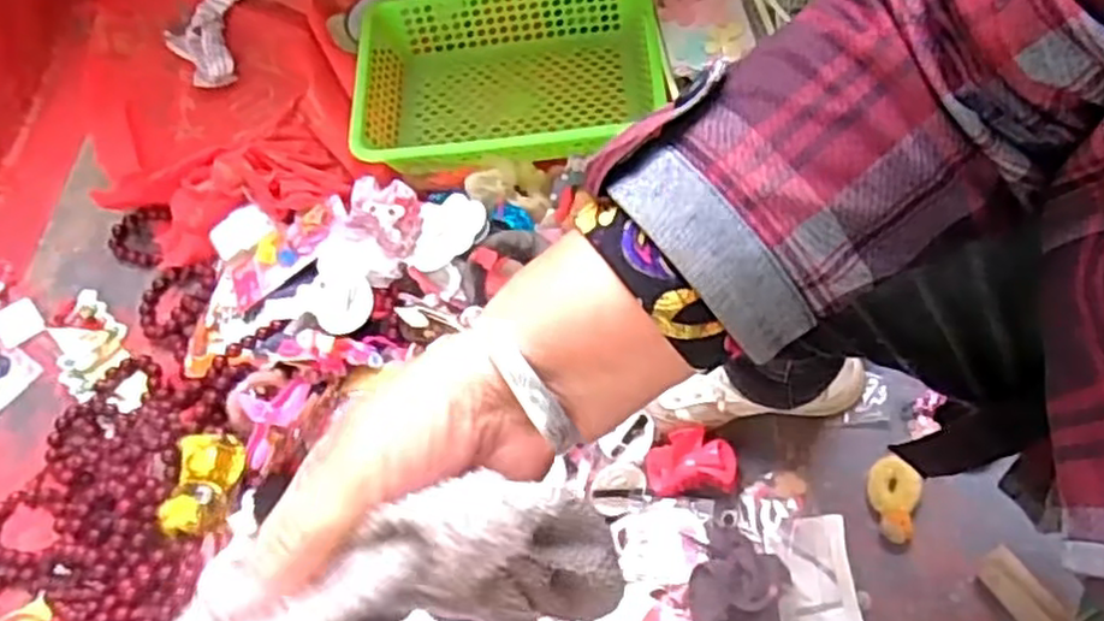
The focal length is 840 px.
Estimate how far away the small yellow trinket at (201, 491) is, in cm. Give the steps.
Edges: (218, 432), (186, 538)
Real size ≈ 9.5 cm
Apparent size = √((218 - 186)² + (538 - 432)²) = 111 px
Depth = focal length · real size / apparent size = 840 · 9.5 / 111 = 71.9 cm
